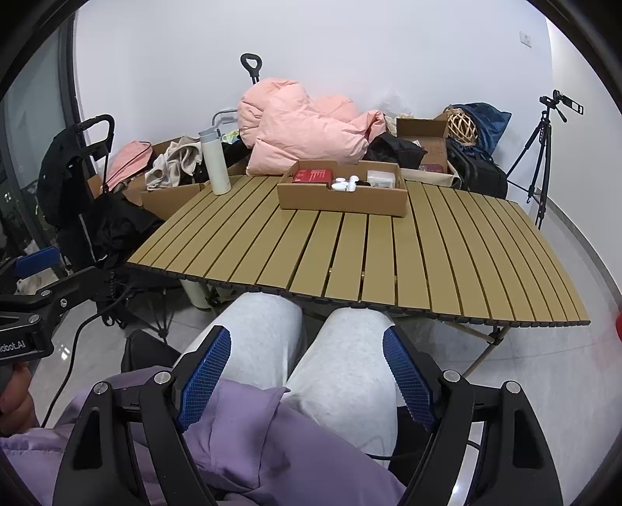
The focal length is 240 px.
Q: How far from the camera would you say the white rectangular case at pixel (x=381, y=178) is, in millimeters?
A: 600
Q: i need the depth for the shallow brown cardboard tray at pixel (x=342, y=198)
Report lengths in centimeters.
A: 52.0
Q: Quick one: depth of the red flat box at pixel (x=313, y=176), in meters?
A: 0.629
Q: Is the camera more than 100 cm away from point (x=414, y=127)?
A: nope
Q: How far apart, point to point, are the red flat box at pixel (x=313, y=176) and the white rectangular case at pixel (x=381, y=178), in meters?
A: 0.188
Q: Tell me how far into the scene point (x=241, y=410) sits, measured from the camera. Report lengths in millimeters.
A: 161
